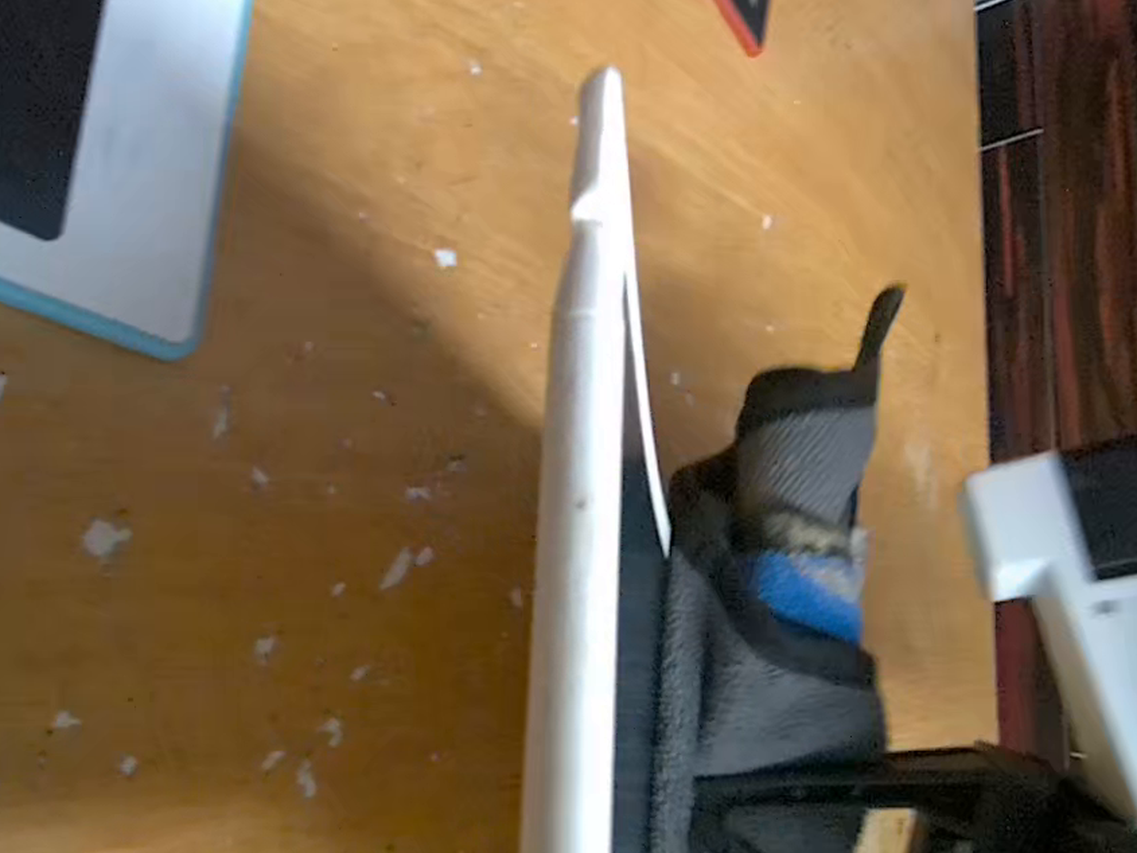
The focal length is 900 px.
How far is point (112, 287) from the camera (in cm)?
17.5
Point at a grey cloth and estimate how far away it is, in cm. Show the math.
Position in the image: (763, 685)
Endpoints: (658, 698), (881, 715)
Span in the image = sqrt((881 - 658)**2 + (715 - 698)**2) = 224 px
Actual span ~ 5.8 cm
Distance from the camera = focal length * actual span / span in the image = 900 * 5.8 / 224 = 23.3 cm
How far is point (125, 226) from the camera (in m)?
0.18
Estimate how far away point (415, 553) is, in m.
0.23
